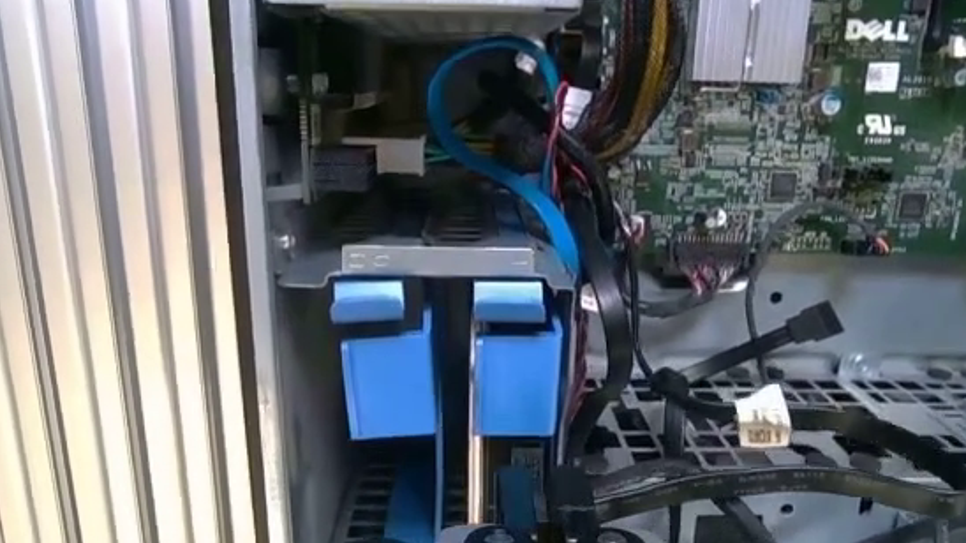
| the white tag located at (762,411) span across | 15 mm |
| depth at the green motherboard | 287 mm |
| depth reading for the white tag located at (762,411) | 199 mm |
